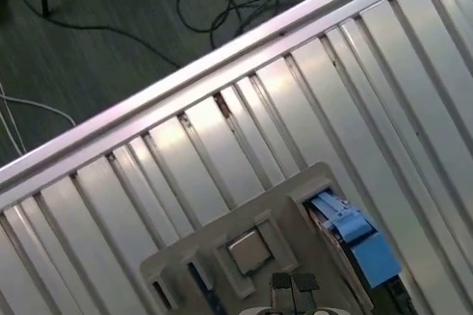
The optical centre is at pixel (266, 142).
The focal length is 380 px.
Q: Provide the 3D position vector of the disk in the camera's frame, axes x right, y down, z forward, in centimeters.
A: (5.3, 5.7, 22.3)
Q: Where is the square processor chip located with respect to the camera? Answer as x, y, z in centimeters, with axes x right, y down, z forward.
A: (-1.8, 10.1, 35.9)
